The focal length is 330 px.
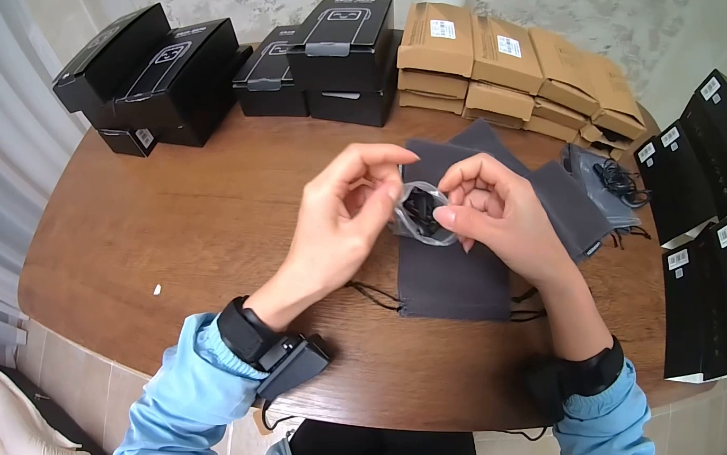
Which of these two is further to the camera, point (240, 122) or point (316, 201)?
point (240, 122)

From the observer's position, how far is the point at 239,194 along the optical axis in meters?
0.371

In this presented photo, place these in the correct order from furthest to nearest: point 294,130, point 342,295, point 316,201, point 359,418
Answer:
1. point 294,130
2. point 342,295
3. point 359,418
4. point 316,201

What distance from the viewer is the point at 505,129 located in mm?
414

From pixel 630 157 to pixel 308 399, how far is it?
0.616 metres

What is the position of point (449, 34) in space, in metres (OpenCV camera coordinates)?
(0.104, -0.239, 0.338)

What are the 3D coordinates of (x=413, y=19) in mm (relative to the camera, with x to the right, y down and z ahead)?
(65, -274, 361)

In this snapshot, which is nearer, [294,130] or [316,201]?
[316,201]

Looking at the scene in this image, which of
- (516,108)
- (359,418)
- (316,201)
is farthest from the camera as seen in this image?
(516,108)

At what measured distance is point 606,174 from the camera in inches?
14.11

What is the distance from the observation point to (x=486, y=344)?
281 millimetres

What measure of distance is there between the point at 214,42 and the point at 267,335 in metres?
0.379

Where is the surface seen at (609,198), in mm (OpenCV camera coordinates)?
(337, -47, 353)

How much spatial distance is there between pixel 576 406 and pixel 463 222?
0.644 feet

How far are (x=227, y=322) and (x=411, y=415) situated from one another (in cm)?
18.0

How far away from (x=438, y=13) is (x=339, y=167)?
1.044 ft

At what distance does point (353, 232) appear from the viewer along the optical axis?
215 mm

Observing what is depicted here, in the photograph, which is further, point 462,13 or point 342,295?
point 462,13

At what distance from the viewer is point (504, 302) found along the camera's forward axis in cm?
30.1

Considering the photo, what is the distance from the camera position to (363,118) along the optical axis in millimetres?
412

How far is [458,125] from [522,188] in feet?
0.755

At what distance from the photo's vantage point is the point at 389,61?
0.381m

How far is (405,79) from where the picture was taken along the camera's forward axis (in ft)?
1.235
